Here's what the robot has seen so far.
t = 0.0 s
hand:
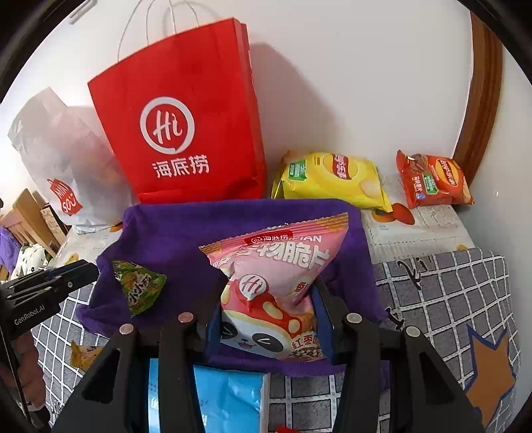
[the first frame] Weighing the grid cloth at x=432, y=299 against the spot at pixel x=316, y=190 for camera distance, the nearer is the grid cloth at x=432, y=299.
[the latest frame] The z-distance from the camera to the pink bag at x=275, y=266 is 9 cm.
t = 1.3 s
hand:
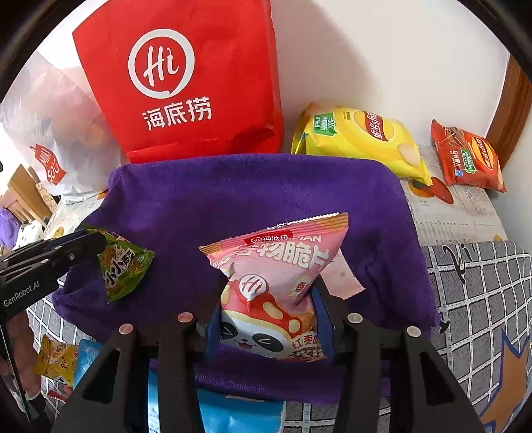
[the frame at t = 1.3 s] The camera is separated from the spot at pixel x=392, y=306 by 13 cm.
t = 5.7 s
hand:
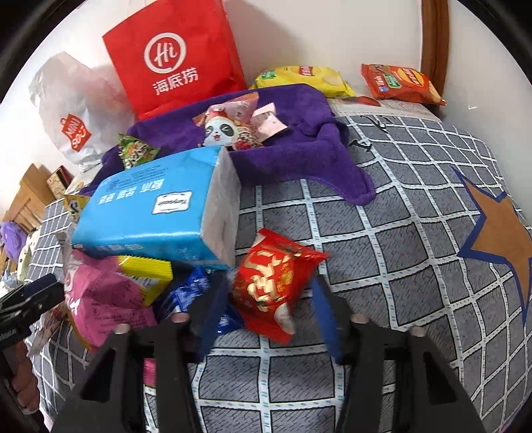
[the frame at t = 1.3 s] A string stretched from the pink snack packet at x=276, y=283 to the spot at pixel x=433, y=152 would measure 37 cm.
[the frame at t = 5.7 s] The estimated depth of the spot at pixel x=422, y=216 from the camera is 14 cm.
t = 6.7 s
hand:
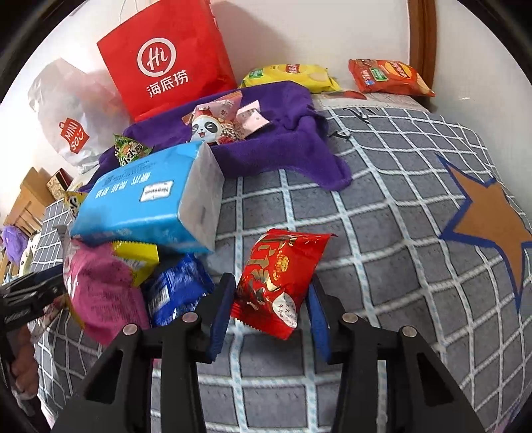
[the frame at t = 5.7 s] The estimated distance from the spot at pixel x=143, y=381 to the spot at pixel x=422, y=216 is 21 cm.
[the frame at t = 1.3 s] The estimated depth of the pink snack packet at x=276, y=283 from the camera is 9 cm.
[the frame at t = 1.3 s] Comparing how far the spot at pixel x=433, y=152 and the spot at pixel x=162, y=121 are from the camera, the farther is the spot at pixel x=433, y=152.
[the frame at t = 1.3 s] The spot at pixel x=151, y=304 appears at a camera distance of 15 cm.
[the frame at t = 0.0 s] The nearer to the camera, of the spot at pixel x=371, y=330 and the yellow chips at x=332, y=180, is the spot at pixel x=371, y=330.
